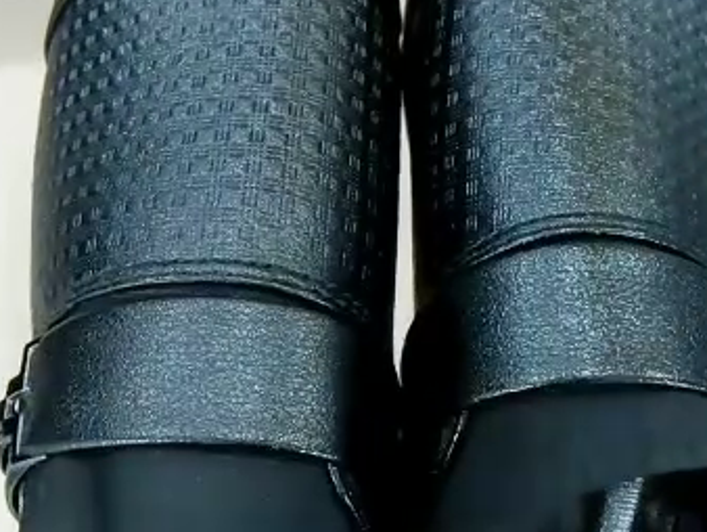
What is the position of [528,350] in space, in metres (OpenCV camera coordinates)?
(0.026, 0.012, 0.110)

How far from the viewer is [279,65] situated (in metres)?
0.126

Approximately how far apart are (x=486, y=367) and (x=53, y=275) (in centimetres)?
7.4

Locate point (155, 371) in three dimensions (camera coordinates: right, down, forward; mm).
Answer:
(-30, 15, 110)

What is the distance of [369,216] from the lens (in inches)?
5.18

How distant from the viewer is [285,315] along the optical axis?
117 mm

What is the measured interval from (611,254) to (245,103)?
0.064 m

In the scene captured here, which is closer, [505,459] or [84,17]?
[505,459]

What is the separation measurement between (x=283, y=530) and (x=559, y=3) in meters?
0.097

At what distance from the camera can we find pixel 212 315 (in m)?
0.114

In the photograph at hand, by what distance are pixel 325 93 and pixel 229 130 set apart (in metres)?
0.019

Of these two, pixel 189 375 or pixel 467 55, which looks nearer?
pixel 189 375

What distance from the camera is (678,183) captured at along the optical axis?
118 millimetres

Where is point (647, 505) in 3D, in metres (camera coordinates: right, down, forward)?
(0.050, 0.040, 0.117)

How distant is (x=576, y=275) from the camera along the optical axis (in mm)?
112

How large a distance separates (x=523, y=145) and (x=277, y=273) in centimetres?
4.5

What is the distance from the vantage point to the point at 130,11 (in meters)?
0.129

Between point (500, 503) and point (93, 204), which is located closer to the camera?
point (500, 503)

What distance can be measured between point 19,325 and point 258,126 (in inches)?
9.95

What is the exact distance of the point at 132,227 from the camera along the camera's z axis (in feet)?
0.391

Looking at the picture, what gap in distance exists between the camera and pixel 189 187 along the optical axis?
120mm
